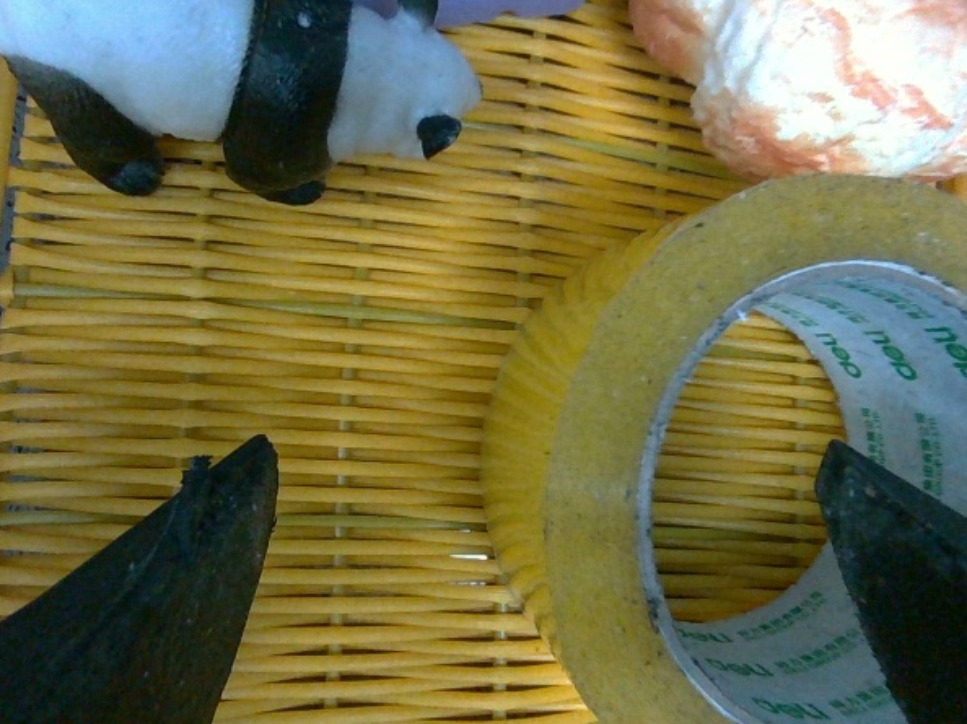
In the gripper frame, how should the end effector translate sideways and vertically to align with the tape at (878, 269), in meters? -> right: 0.056 meters, then up: 0.024 meters
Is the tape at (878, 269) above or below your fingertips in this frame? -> above
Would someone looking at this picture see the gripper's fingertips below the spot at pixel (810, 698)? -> no
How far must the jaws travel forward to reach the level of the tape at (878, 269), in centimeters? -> about 2.0 centimeters
